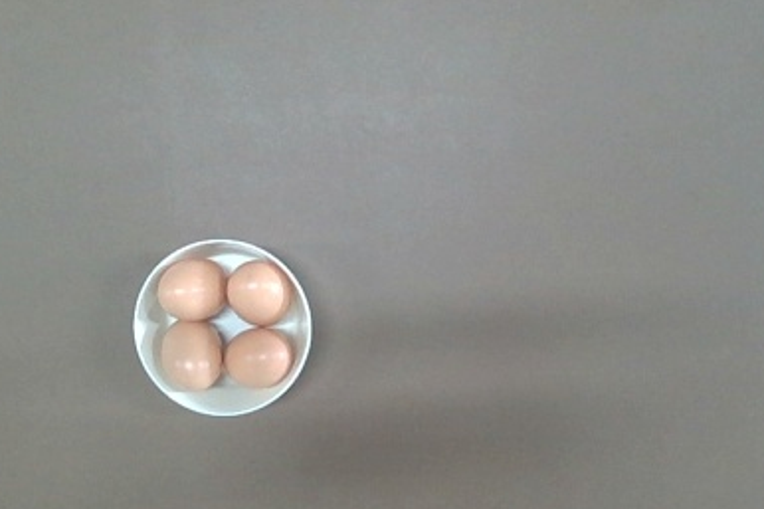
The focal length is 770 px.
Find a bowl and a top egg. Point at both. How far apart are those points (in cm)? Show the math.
Bowl: pixel (224, 401), depth ≈ 52.1 cm
Top egg: pixel (194, 284), depth ≈ 50.2 cm
Offset across the image ≈ 8.1 cm
Depth offset = 52.1 − 50.2 = 1.9 cm
Distance = √(offset across the image² + depth offset²) = √(8.1² + 1.9²) = 8.3 cm
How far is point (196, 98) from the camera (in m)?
0.538
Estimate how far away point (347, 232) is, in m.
0.544
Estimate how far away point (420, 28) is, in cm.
52.9
